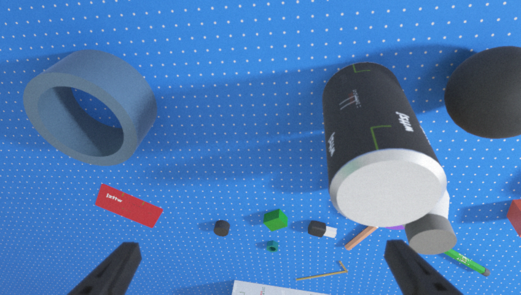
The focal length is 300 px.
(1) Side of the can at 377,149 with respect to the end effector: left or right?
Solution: Right for the can at 377,149.
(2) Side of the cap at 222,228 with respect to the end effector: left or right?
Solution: Left for the cap at 222,228.
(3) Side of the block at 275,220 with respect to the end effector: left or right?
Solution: Right for the block at 275,220.
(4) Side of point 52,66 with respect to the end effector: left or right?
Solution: Left for point 52,66.
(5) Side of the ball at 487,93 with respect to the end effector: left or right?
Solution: Right for the ball at 487,93.
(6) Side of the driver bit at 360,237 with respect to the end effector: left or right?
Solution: Right for the driver bit at 360,237.
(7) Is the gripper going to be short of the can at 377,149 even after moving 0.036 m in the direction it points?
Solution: yes
